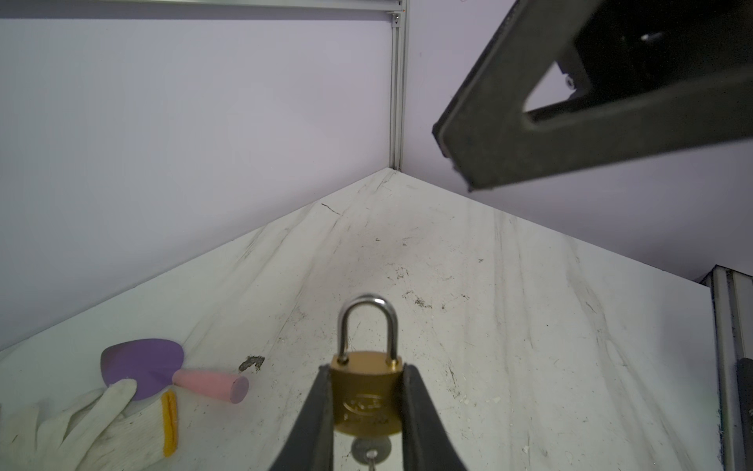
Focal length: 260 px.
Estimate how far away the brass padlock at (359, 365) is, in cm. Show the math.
Physical size: about 2.5 cm
Edge pixels: (330, 365), (402, 365)
Size in pixels = 402 - 330 = 72 px
Depth = focal length * physical size / size in pixels = 260 * 2.5 / 72 = 9.0 cm
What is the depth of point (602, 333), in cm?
37.3
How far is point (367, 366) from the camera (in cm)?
9.1
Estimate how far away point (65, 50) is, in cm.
33.2
